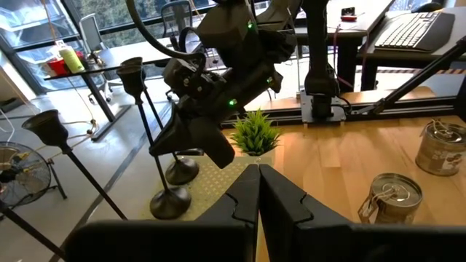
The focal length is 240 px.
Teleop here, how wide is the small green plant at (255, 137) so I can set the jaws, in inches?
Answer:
~3.9 inches
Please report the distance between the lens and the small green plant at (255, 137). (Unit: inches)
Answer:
~21.8 inches
